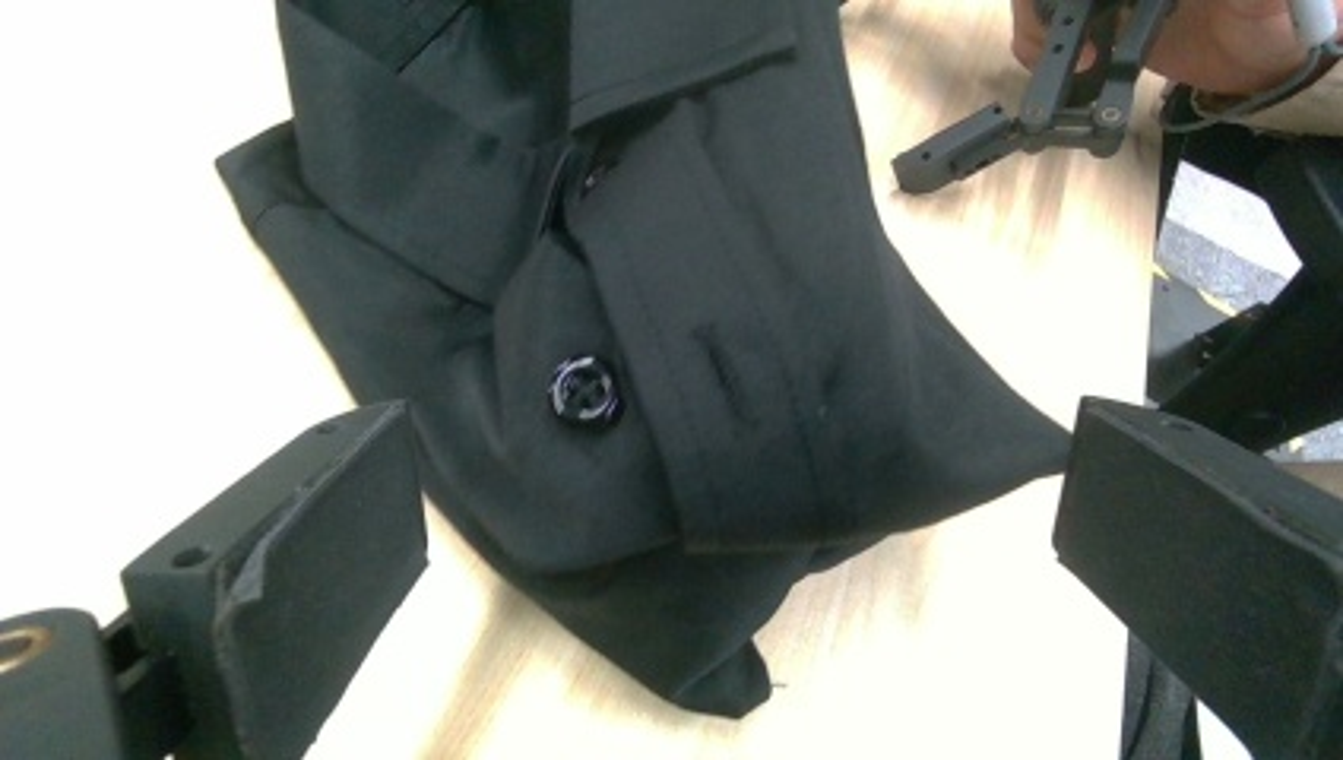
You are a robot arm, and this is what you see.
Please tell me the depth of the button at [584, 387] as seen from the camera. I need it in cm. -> 10 cm
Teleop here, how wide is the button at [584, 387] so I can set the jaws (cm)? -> 1 cm
